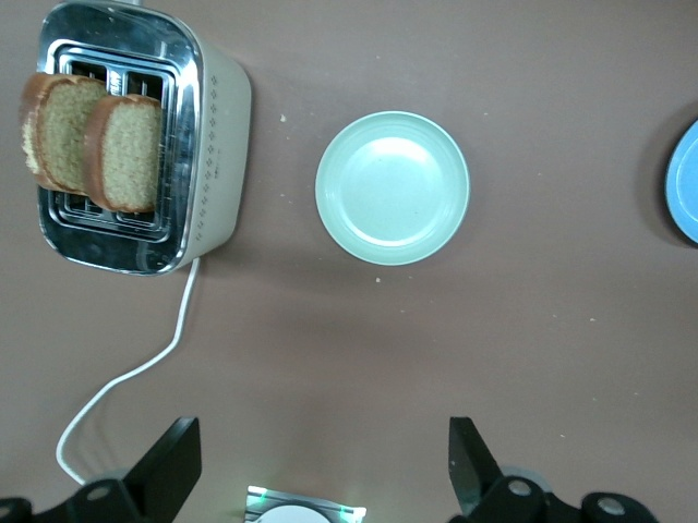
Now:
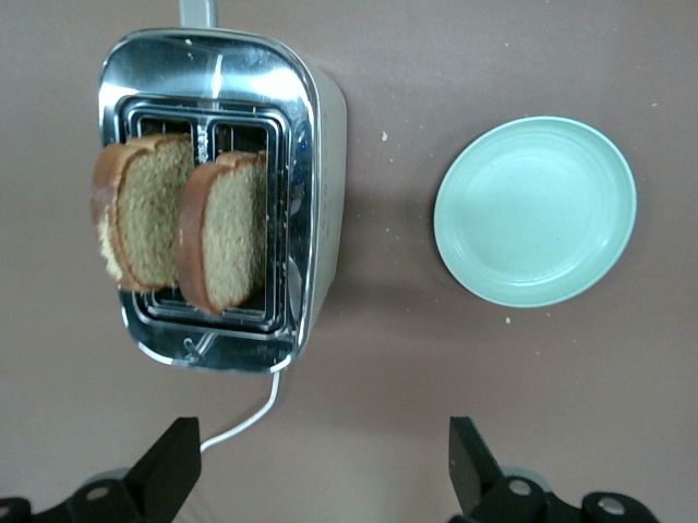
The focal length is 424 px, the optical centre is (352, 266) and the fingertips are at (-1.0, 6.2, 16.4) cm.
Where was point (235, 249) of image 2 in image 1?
[133, 165]
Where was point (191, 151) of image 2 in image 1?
[106, 90]
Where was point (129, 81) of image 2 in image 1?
[63, 32]
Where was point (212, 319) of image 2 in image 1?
[111, 226]
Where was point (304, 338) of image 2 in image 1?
[185, 248]
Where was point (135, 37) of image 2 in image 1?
[71, 2]
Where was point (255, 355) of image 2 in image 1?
[144, 258]
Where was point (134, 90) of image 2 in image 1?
[67, 39]
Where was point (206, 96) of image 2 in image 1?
[120, 50]
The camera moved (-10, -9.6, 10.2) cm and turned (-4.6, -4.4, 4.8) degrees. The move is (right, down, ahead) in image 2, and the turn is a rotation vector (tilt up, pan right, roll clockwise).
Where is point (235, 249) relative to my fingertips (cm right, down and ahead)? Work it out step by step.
Match in image 1: (133, 165)
Lens distortion: small
Without the rotation = (133, 165) rotated by (4.6, 4.4, -4.8) degrees = (160, 150)
Disparity in y = 150 − 249 = -99 px
Pixels from centre = 150 − 266 = -116 px
Depth = (focal length × move down − pixels from centre × move ahead) ÷ disparity = (424 × (-9.6) − (-116) × 10.2) ÷ (-99) = (-4070.4 − (-1183.2)) ÷ (-99) = -2887.2 ÷ (-99) = 29.2 cm
Right of the camera = (x − centre x) × depth ÷ focal length = (235 − 352) × 29.2 ÷ 424 = -8.1 cm
Down from the camera = (y − centre y) × depth ÷ focal length = (249 − 266) × 29.2 ÷ 424 = -1.2 cm
From the fingertips = (right, down, depth) − fingertips = (-8.1, -1.2, 29.2) − (-1.0, 6.2, 16.4) = (-7.1, -7.4, 12.8) cm
Is that point where the fingertips would close? no
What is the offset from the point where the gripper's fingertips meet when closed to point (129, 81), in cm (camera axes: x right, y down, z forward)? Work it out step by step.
Match in image 1: (63, 32)
Lens distortion: small
Without the rotation = (63, 32) rotated by (4.6, 4.4, -4.8) degrees = (77, 23)
Disparity in y = 23 − 81 = -58 px
Pixels from centre = 23 − 266 = -243 px
Depth = (focal length × move down − pixels from centre × move ahead) ÷ disparity = (424 × (-9.6) − (-243) × 10.2) ÷ (-58) = (-4070.4 − (-2478.6)) ÷ (-58) = -1591.8 ÷ (-58) = 27.4 cm
Right of the camera ≈ -14.6 cm
Down from the camera ≈ -12.1 cm
From the fingertips = (right, down, depth) − fingertips = (-14.6, -12.1, 27.4) − (-1.0, 6.2, 16.4) = (-13.6, -18.3, 11.0) cm
Is that point where the fingertips would close? no
